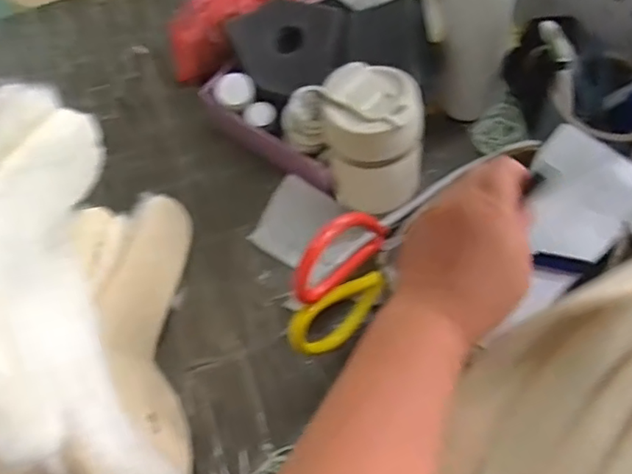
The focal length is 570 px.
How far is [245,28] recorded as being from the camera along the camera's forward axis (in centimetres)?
62.0

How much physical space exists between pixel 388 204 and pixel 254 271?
0.490 feet

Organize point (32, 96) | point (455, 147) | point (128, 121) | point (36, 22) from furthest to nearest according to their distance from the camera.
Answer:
point (36, 22) → point (128, 121) → point (455, 147) → point (32, 96)

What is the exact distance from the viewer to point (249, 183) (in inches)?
24.95

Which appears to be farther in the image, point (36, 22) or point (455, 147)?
point (36, 22)

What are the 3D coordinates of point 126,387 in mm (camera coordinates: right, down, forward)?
(-149, 119, 465)

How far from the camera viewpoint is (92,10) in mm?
779

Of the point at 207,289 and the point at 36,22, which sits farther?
the point at 36,22

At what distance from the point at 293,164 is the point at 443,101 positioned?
18.2 cm

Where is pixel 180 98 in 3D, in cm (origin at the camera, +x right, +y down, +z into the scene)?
(-16.0, -16.6, 69.4)

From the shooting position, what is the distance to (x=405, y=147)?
471mm

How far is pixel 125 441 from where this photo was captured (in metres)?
0.369

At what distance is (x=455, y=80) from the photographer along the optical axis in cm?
57.3

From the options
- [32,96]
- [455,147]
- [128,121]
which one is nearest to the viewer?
[32,96]

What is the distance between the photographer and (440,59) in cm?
57.8

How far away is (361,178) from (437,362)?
24.0 centimetres

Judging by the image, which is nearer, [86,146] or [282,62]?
[86,146]

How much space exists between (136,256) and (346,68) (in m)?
0.245

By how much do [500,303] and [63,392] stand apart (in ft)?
0.855

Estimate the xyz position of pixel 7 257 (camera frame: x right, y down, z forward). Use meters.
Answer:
(-0.186, 0.013, 0.360)

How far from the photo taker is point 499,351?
0.371 meters

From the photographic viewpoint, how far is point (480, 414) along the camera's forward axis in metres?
0.379

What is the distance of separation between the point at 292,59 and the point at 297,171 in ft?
0.385
